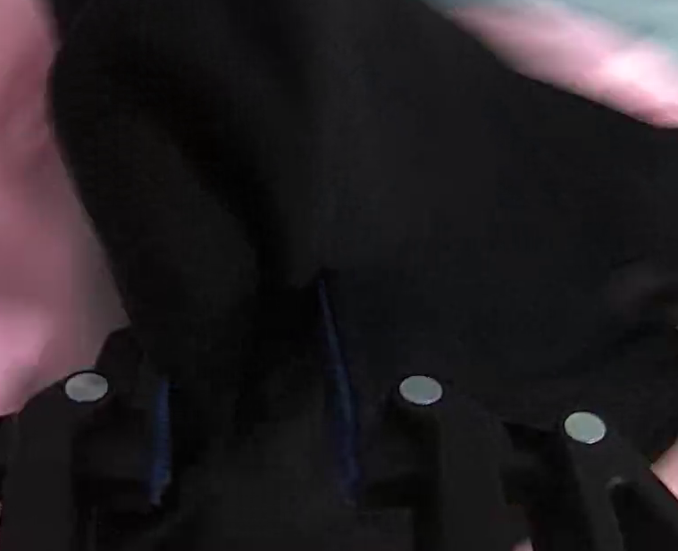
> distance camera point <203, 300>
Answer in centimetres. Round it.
10 cm
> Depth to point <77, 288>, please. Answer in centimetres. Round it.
18 cm
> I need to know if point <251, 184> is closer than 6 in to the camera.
yes
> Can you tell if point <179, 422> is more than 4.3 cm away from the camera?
yes
